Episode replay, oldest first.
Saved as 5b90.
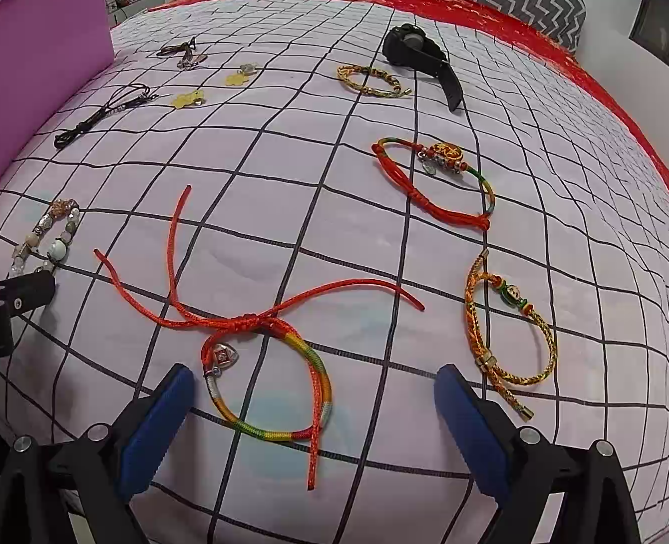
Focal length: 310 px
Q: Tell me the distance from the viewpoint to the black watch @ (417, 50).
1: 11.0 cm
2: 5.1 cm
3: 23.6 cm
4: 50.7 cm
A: 3
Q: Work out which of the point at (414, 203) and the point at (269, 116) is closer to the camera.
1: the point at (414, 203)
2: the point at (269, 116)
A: 1
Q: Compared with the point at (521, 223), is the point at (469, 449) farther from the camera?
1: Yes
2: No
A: 2
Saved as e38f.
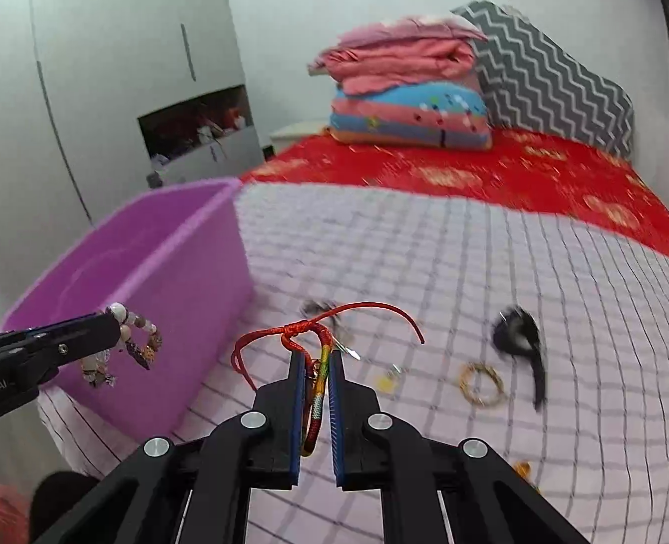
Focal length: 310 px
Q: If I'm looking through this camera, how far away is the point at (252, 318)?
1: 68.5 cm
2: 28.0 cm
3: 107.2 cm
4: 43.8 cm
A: 4
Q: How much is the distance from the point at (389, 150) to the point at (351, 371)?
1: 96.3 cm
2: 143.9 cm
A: 1
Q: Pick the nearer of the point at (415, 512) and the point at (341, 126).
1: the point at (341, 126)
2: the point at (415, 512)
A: 2
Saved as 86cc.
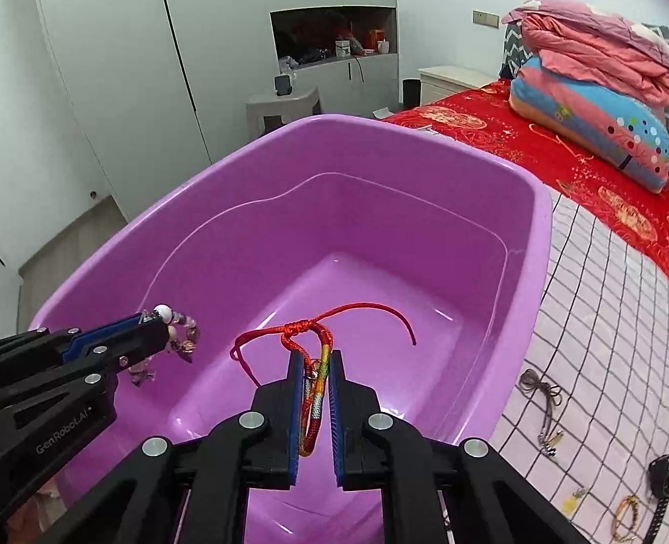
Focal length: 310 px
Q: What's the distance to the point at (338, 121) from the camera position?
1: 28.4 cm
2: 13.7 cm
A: 1
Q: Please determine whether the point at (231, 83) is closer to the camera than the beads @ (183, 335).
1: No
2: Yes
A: 1
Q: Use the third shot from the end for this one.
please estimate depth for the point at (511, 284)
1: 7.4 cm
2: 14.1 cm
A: 2
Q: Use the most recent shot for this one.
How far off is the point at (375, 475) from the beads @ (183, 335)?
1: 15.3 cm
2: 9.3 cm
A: 1
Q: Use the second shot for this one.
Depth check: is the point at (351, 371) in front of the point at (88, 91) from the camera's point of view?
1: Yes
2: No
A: 1
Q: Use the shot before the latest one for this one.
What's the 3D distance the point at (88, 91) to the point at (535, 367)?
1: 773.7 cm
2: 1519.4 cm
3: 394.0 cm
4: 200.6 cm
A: 4
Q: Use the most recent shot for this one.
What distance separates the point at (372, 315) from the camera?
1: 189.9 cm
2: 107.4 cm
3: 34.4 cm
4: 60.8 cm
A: 3
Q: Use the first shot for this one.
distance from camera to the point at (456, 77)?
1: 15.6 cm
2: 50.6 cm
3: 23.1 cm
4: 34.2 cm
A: 3
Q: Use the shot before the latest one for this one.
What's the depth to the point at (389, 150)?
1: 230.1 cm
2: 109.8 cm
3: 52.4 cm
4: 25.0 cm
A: 2
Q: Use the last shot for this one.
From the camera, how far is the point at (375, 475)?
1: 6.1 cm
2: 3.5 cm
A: 1
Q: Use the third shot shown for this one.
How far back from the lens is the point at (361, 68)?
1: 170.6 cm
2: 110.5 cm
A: 1
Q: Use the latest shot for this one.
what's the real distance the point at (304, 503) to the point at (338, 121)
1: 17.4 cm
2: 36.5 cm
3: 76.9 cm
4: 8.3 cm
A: 2
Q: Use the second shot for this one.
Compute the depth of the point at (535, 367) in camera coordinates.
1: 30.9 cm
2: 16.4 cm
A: 1
